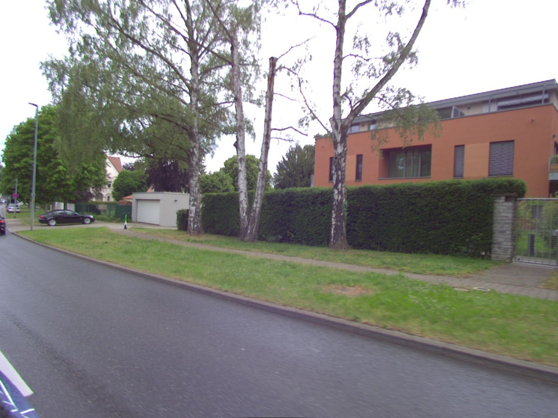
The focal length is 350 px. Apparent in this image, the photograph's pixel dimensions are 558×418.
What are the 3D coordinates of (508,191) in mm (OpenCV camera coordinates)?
(7332, -538, 11207)

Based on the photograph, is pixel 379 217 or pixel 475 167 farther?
pixel 475 167

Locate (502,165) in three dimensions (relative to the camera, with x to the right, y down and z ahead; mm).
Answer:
(14182, -2653, 22270)

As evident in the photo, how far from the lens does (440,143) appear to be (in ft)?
81.3

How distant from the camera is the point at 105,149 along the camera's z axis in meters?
20.2

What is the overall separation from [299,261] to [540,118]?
19458 mm

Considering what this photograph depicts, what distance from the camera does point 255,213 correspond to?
1921cm

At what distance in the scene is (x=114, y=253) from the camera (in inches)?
457

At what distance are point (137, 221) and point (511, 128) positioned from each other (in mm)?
33440

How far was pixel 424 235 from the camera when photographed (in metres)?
12.6

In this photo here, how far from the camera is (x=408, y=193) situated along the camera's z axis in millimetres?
13055

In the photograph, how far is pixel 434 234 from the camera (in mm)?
12400

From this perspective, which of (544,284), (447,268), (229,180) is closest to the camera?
(544,284)

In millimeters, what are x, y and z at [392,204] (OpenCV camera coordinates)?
(4358, -163, 13439)

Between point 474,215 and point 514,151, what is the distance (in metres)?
13.5

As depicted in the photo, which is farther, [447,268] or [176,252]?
[176,252]

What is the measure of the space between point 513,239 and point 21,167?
36846mm

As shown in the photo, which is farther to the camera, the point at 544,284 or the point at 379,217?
the point at 379,217

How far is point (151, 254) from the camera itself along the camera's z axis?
37.2 ft

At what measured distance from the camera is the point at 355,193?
49.2 ft

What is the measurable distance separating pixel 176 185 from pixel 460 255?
181ft

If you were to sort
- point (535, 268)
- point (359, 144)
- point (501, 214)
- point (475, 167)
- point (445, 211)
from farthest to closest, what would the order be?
1. point (359, 144)
2. point (475, 167)
3. point (445, 211)
4. point (501, 214)
5. point (535, 268)

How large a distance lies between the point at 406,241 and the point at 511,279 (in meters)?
5.22
